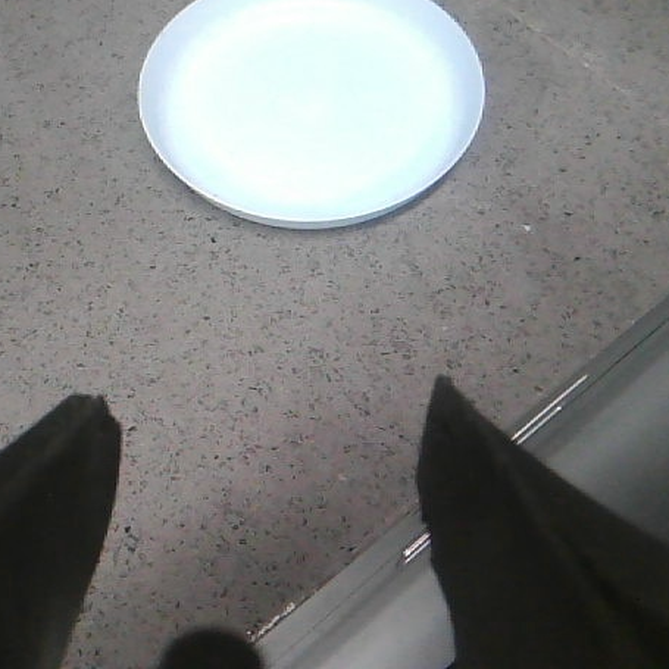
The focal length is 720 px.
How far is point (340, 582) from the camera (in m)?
0.279
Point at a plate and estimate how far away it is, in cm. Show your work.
Location: (312, 96)
Opposite edges: (138, 97), (483, 97)
Size in the image = 483 - 138 = 345 px
Actual size ≈ 18.1 cm
Distance from the camera = focal length * actual size / size in the image = 720 * 18.1 / 345 = 37.8 cm
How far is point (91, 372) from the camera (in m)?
0.327
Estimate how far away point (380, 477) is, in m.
0.298
